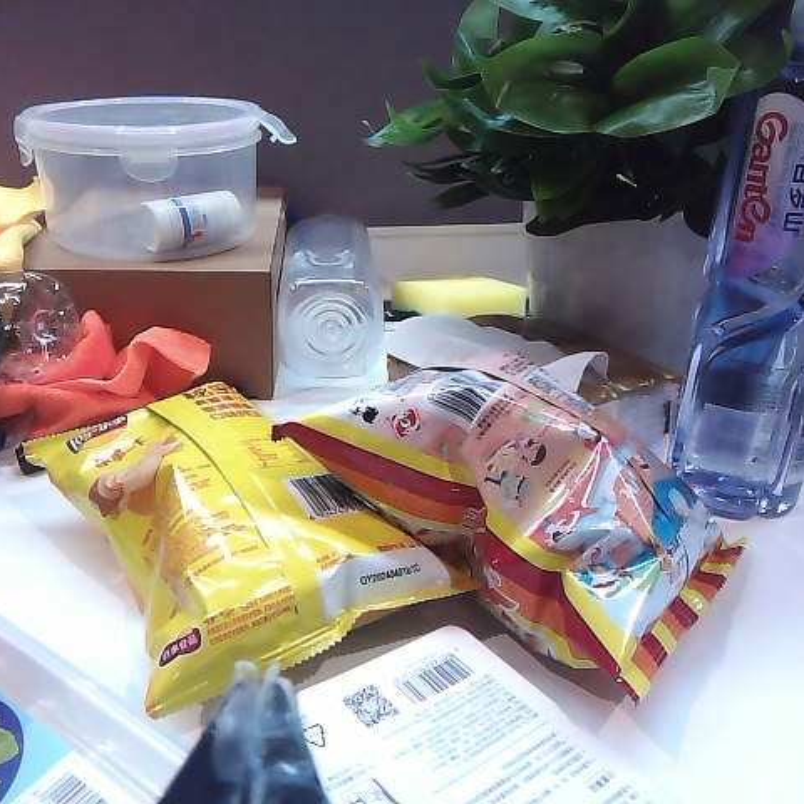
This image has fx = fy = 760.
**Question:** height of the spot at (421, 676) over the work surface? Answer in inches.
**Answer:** It's 0.7 inches up.

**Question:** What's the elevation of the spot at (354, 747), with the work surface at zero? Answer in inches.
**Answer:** It's 1.1 inches up.

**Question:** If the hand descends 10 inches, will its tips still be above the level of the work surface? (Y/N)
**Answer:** N.

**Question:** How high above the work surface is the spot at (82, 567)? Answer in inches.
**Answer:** It's 0.0 inches up.

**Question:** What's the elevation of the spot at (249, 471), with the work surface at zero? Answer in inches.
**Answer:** Its height is 2.3 inches.

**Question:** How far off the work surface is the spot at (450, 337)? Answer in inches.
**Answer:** Its height is 2.5 inches.

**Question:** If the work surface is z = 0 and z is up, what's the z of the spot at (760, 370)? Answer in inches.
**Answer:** It's 2.9 inches up.

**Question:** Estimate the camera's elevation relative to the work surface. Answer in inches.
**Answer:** It's 9.2 inches up.

